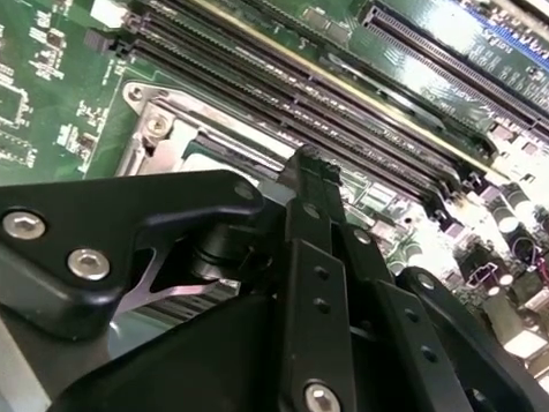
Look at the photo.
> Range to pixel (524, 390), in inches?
Roughly 3.5 in.
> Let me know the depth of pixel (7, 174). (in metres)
Roughly 0.196 m.
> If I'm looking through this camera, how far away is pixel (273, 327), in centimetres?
About 7.8 cm.
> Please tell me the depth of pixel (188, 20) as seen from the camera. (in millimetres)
154 mm or so.
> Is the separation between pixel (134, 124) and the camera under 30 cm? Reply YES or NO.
YES.
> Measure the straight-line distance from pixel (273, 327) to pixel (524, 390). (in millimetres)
Around 52 mm.
